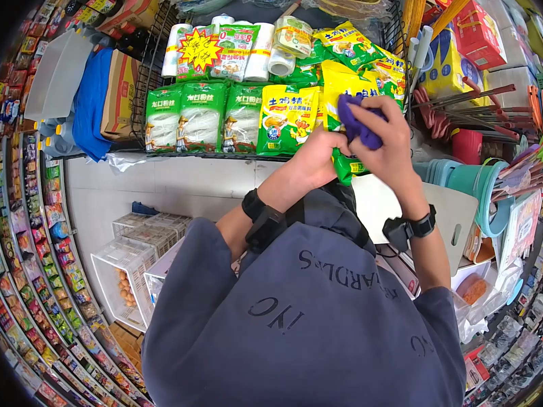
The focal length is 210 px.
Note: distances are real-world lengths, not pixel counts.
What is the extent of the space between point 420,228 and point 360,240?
0.465 ft

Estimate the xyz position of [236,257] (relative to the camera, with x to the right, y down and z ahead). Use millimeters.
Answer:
(-66, 99, 372)

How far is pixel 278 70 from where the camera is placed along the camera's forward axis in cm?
51.2

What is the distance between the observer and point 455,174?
0.745m

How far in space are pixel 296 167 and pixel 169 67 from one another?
1.881ft

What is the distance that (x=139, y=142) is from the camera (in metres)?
0.584

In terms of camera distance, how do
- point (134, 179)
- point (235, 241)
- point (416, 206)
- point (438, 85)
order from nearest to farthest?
point (416, 206) < point (235, 241) < point (438, 85) < point (134, 179)

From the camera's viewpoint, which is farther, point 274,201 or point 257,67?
point 257,67

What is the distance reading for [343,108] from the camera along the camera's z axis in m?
0.251

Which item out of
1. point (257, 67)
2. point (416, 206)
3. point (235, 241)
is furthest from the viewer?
point (257, 67)

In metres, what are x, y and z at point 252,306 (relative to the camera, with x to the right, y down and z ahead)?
(-0.022, 0.110, 0.203)

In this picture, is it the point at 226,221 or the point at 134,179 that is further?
the point at 134,179

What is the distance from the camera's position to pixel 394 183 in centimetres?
25.6

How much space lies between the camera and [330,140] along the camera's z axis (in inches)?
10.81

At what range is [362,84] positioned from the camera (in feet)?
0.846

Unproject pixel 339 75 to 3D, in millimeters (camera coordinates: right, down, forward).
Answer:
(95, -185, 247)

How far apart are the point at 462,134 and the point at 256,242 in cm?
140.1

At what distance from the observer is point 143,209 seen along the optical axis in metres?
1.366

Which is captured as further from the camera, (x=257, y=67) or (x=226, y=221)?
(x=257, y=67)

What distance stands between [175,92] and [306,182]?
0.481 metres

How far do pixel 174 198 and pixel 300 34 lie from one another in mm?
1265

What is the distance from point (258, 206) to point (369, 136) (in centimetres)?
19.4

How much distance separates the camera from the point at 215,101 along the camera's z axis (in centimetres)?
50.2
